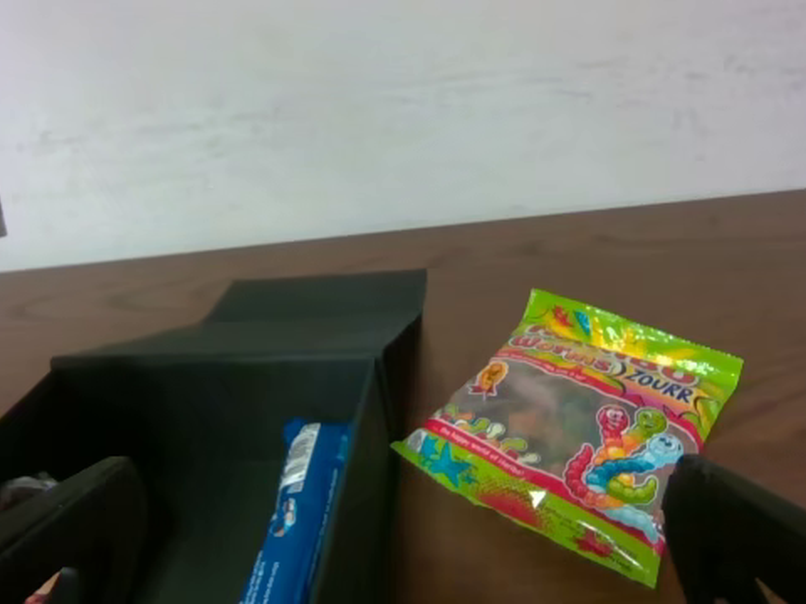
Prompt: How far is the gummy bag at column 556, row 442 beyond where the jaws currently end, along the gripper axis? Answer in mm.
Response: about 158 mm

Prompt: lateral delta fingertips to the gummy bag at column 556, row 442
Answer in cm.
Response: right: 8.3 cm

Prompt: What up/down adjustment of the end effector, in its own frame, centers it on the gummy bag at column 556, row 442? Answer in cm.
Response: down: 11.6 cm

